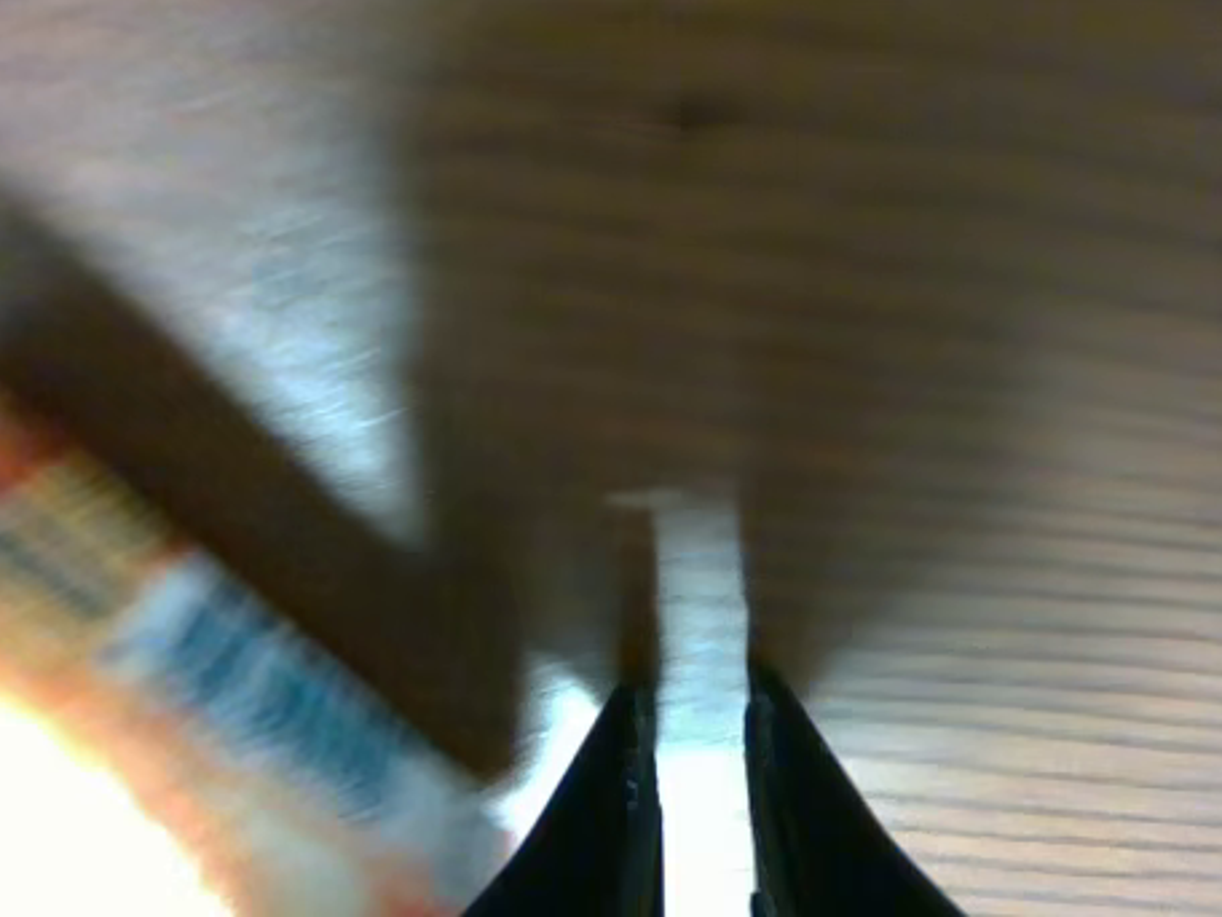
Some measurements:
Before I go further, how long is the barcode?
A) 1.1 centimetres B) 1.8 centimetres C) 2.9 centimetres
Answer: C
